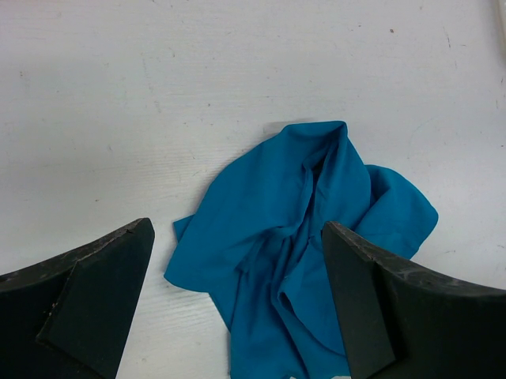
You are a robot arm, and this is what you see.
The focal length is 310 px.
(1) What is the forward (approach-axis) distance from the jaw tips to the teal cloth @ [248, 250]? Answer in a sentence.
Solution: The remaining forward travel before the fingers are even with the teal cloth @ [248, 250] is 2.6 in.
